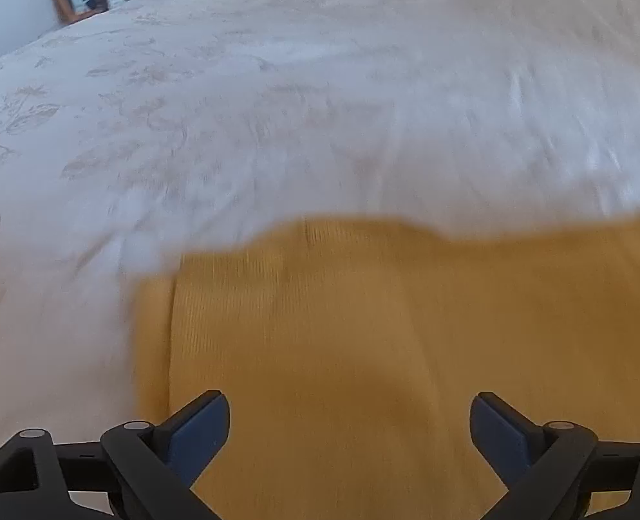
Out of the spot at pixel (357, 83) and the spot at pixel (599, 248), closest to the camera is the spot at pixel (599, 248).
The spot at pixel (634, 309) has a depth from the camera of 20 cm.
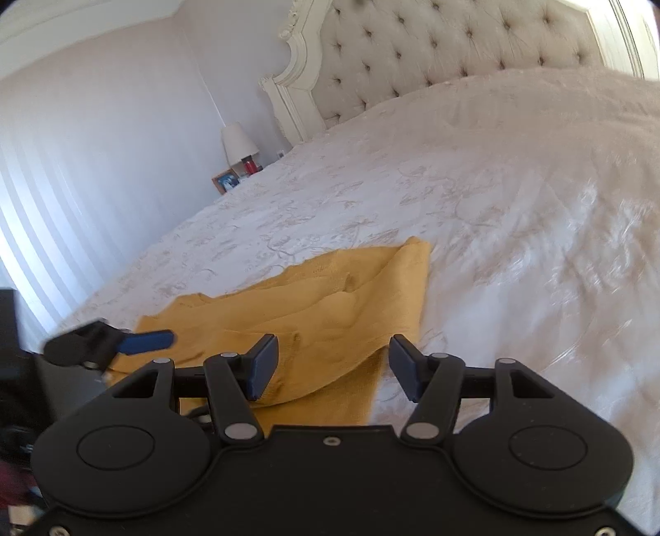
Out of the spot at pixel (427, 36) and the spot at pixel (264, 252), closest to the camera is the spot at pixel (264, 252).
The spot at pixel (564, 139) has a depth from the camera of 37 cm.
